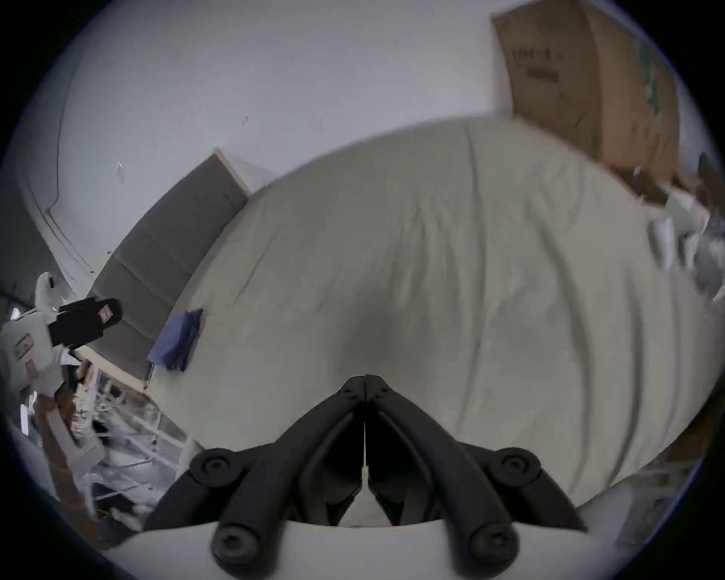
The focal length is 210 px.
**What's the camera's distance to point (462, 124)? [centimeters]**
61.1 centimetres

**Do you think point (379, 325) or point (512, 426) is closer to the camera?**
Point (512, 426)

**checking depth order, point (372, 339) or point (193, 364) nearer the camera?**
Point (372, 339)

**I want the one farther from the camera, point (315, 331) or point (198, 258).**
Point (198, 258)

